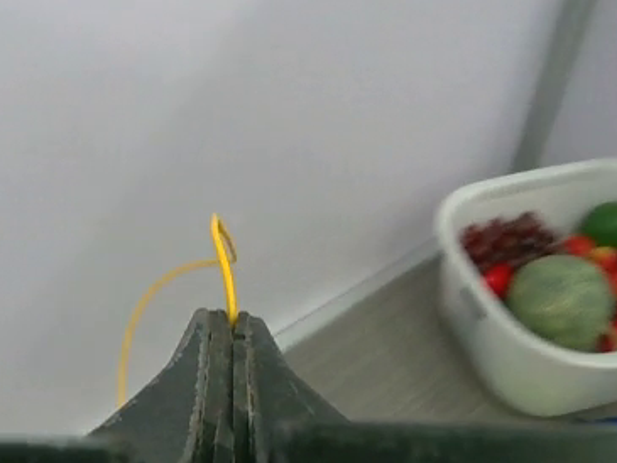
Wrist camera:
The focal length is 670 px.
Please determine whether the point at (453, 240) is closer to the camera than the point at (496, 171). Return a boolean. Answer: True
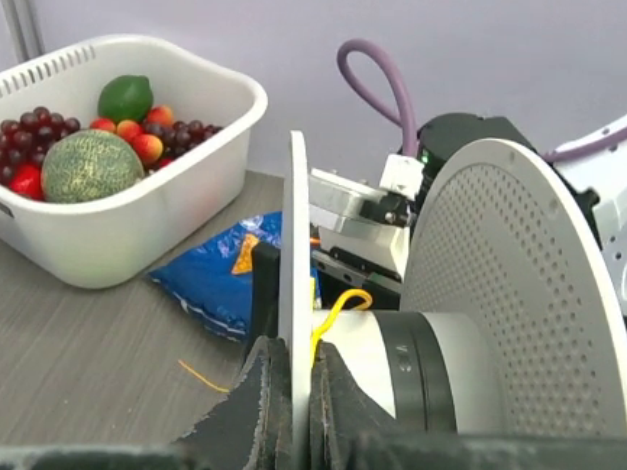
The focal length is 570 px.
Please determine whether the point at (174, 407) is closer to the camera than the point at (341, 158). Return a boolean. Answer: True
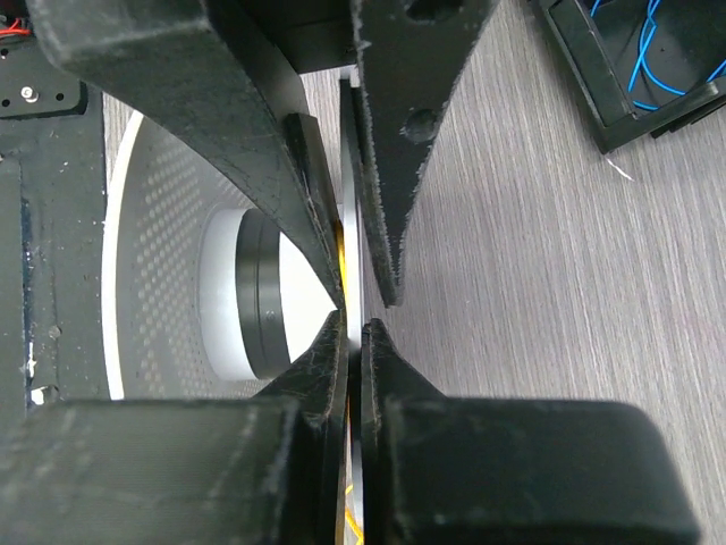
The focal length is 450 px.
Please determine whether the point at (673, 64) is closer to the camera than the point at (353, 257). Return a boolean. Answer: False
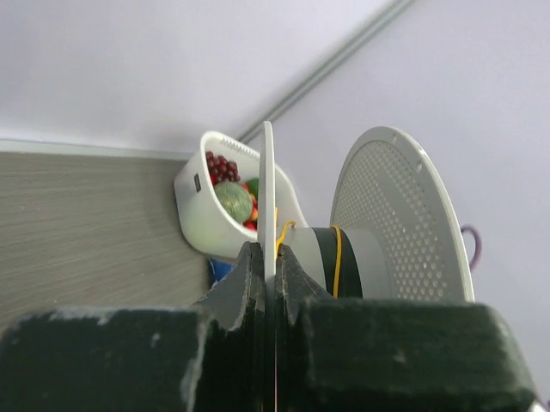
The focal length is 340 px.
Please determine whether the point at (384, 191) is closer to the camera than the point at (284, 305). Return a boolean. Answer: False
